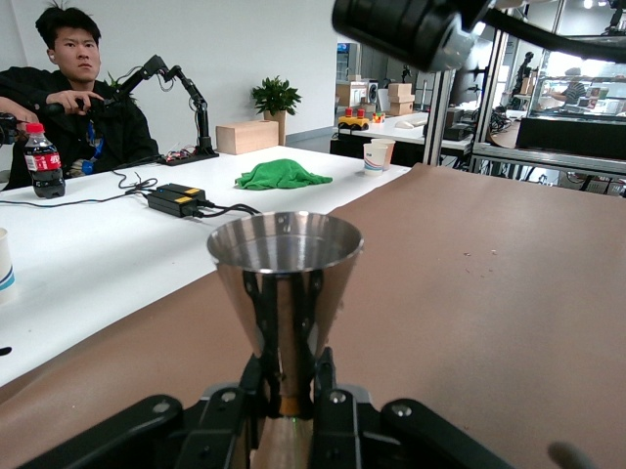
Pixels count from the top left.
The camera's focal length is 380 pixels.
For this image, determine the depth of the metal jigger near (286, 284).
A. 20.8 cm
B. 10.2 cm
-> B.
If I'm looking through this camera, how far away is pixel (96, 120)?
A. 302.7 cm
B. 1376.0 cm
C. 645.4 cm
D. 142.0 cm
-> D.
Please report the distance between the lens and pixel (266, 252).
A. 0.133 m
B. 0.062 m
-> A.
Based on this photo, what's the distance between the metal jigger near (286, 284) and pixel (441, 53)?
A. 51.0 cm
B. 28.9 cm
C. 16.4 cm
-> C.
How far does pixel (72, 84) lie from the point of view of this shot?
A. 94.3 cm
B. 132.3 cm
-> B.
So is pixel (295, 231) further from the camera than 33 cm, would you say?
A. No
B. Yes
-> A.
